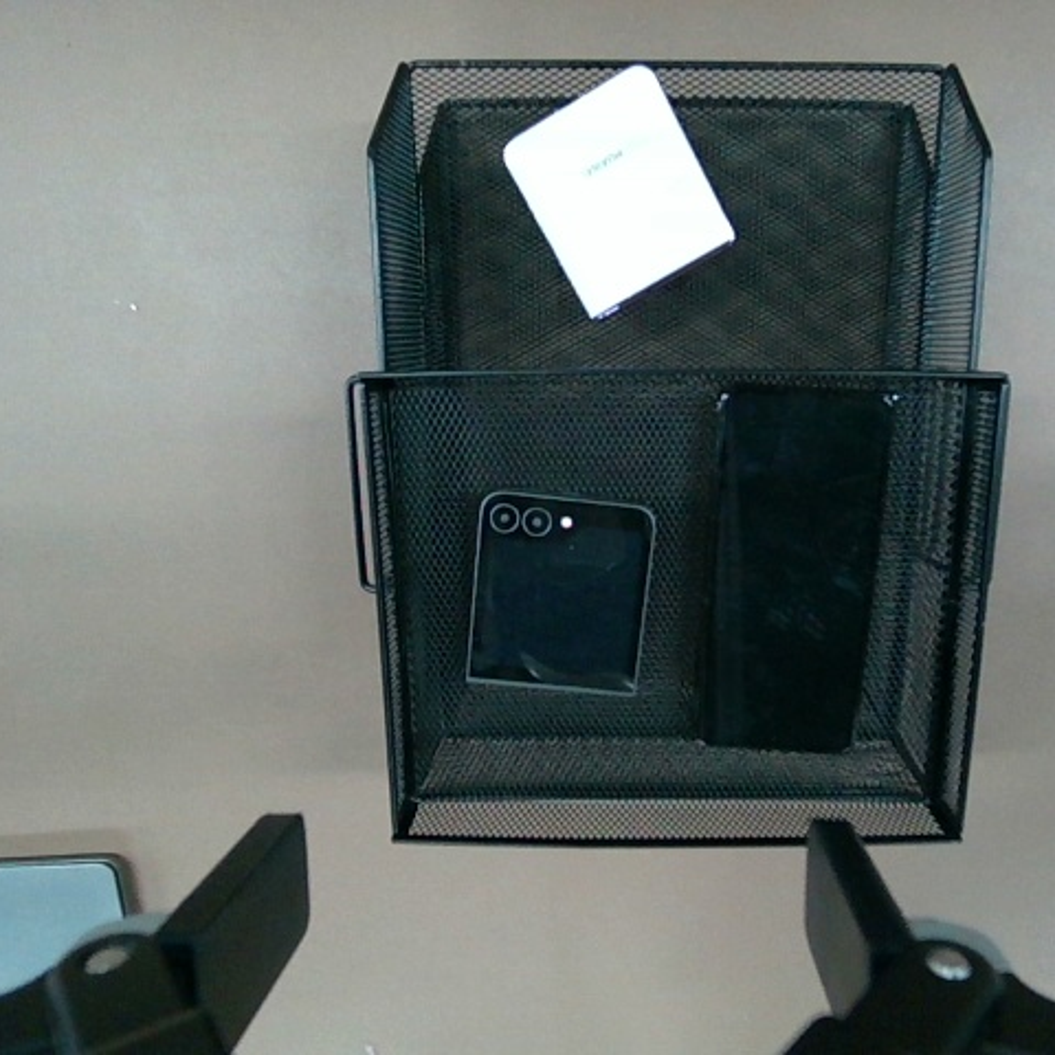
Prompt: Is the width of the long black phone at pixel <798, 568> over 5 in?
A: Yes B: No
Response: B: No

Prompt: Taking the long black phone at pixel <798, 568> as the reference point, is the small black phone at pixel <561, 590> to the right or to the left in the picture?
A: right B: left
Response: B: left

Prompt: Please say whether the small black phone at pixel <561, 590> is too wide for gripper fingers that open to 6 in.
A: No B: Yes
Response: A: No

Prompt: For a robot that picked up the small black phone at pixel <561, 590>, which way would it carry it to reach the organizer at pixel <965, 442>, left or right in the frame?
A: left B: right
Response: B: right

